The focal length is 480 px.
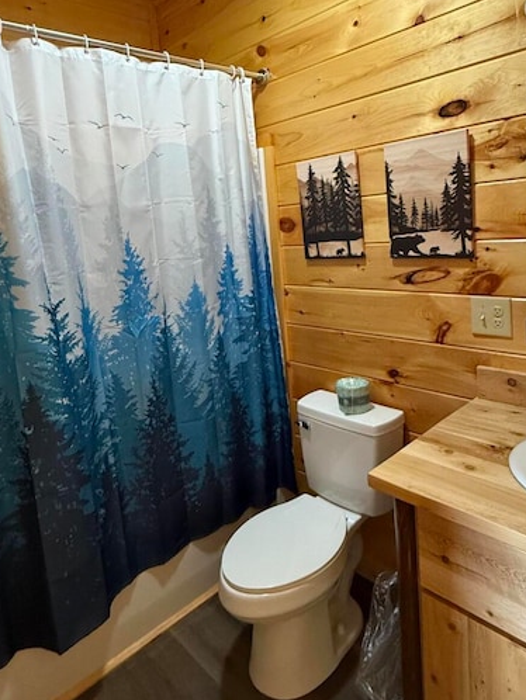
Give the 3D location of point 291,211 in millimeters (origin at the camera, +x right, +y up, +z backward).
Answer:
(116, 559, -1838)

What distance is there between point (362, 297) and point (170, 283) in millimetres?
680

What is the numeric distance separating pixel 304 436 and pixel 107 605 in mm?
820

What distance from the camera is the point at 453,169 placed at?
132 cm

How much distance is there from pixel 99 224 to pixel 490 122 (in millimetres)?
1205

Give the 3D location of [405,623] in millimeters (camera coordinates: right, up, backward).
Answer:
(328, -605, -1190)

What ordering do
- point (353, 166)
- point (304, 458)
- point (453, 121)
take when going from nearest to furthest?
point (453, 121)
point (353, 166)
point (304, 458)

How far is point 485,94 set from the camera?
1200 millimetres

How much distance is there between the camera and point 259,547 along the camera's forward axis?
1583 millimetres

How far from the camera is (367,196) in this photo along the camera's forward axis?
1564 millimetres

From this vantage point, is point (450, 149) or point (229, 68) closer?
point (450, 149)

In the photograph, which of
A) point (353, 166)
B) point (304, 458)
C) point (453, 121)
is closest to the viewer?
point (453, 121)

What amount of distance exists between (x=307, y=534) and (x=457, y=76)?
144 cm

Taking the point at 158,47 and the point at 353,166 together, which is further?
the point at 158,47

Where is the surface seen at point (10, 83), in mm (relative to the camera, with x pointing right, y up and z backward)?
(-704, 751, -1276)

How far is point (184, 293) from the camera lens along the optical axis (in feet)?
5.69

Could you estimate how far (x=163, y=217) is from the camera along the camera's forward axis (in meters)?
1.64

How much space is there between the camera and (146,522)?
5.88 ft

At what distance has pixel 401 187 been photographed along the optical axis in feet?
4.77

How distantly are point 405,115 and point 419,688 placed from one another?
150 centimetres

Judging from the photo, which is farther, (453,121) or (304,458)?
(304,458)

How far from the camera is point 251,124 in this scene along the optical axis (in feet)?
5.85

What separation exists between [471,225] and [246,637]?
1.60 m
